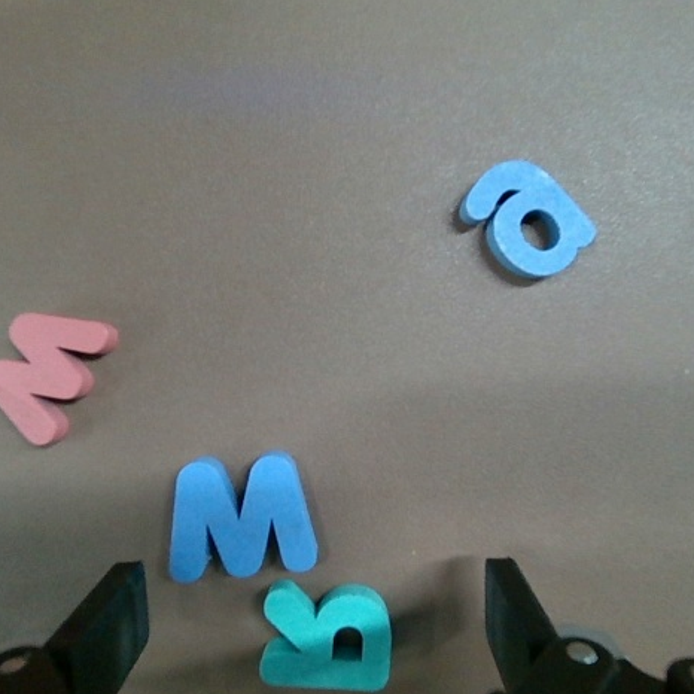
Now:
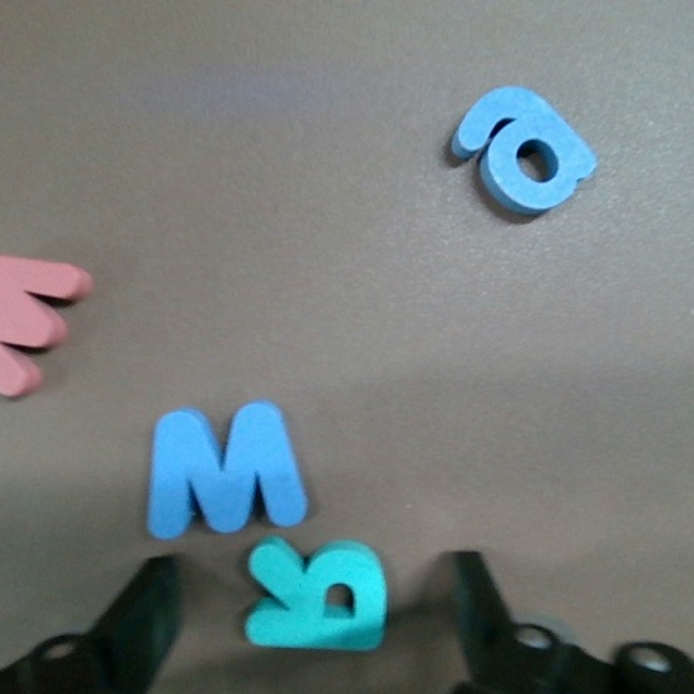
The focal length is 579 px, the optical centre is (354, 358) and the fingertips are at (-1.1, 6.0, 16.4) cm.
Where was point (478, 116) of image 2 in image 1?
[485, 188]
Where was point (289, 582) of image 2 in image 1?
[301, 625]
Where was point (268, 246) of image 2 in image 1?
[285, 305]
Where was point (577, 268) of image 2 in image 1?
[576, 329]
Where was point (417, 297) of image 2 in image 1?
[425, 354]
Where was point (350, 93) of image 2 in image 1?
[364, 161]
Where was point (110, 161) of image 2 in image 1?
[138, 223]
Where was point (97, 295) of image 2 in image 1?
[123, 349]
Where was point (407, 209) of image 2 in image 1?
[416, 271]
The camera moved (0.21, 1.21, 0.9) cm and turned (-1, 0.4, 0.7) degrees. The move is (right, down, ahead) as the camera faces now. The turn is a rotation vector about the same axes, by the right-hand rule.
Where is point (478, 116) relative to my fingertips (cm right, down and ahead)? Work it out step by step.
Same point in image 1: (485, 188)
Lens distortion: small
Without the rotation = (485, 188) rotated by (1, -0.4, -0.7) degrees = (479, 176)
Disparity in y = 176 - 116 = 60 px
Pixels from centre = 176 - 358 = -182 px
Depth = (focal length · move down - pixels from centre · move ahead) / disparity = (579 · 1.21 - (-182) · 0.9) / 60 = (700.59 - (-163.8)) / 60 = 864.39 / 60 = 14.4 cm
Right of the camera = (x - centre x) · depth / focal length = (478 - 354) · 14.4 / 579 = 3.1 cm
Down from the camera = (y - centre y) · depth / focal length = (116 - 358) · 14.4 / 579 = -6.0 cm
From the fingertips = (right, down, depth) - fingertips = (3.1, -6.0, 14.4) - (-1.1, 6.0, 16.4) = (4.2, -12.0, -2.0) cm
Would the fingertips close on that exact spot? no
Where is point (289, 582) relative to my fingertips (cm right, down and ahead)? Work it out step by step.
Same point in image 1: (301, 625)
Lens distortion: small
Without the rotation = (301, 625) rotated by (1, -0.4, -0.7) degrees = (301, 614)
Disparity in y = 614 - 582 = 32 px
Pixels from centre = 614 - 358 = 256 px
Depth = (focal length · move down - pixels from centre · move ahead) / disparity = (579 · 1.21 - 256 · 0.9) / 32 = (700.59 - 230.4) / 32 = 470.19 / 32 = 14.7 cm
Right of the camera = (x - centre x) · depth / focal length = (289 - 354) · 14.7 / 579 = -1.7 cm
Down from the camera = (y - centre y) · depth / focal length = (582 - 358) · 14.7 / 579 = 5.7 cm
From the fingertips = (right, down, depth) - fingertips = (-1.7, 5.7, 14.7) - (-1.1, 6.0, 16.4) = (-0.6, -0.3, -1.7) cm
Would the fingertips close on that exact spot? yes
